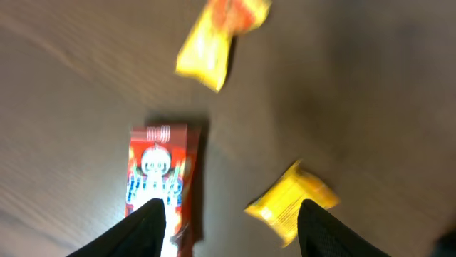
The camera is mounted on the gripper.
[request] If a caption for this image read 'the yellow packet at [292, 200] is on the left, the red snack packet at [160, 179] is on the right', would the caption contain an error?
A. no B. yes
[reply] B.
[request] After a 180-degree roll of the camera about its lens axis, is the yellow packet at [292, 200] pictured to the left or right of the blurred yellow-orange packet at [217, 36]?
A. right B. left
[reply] B.
